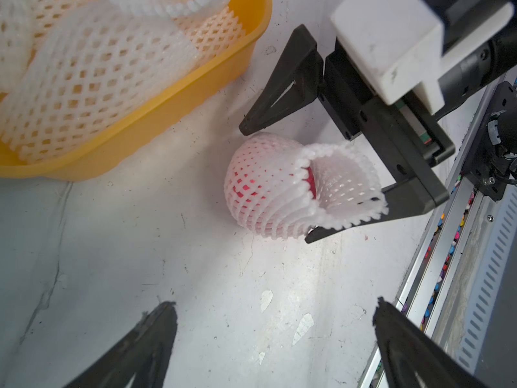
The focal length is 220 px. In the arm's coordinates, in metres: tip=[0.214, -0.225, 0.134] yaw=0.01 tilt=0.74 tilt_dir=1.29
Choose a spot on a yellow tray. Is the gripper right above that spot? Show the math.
Yellow tray: at (63, 168)
Where the gripper would land: (248, 278)
Offset right in the image ≈ -0.119 m
Offset up in the image ≈ 0.070 m
Image right, in the arm's axes = (cos(yaw), sin(yaw)) = (cos(0.01), sin(0.01)) = (1.000, 0.010)
Image up, in the arm's axes = (-sin(yaw), cos(yaw)) = (-0.010, 1.000)
Move = offset right × image right + offset up × image up = -0.119 × (1.000, 0.010) + 0.070 × (-0.010, 1.000) = (-0.120, 0.069) m
New position = tip + move = (0.214, -0.225) + (-0.120, 0.069) = (0.094, -0.156) m
Length of the move = √((-0.120)² + 0.069²) = 0.138 m
Lined up (within 0.02 m)? 0.138 ≥ 0.02, so no
